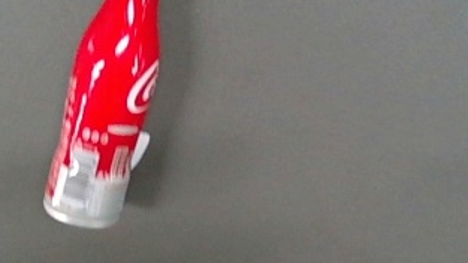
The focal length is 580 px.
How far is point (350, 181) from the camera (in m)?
0.409
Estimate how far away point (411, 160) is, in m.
0.403
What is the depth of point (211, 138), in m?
0.403
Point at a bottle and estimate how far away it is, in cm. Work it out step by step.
Location: (117, 59)
Edge pixels: (71, 70), (155, 88)
Size in the image = sqrt((155 - 71)**2 + (88 - 70)**2) = 86 px
Actual size ~ 5.1 cm
Distance = focal length * actual size / size in the image = 580 * 5.1 / 86 = 34.4 cm
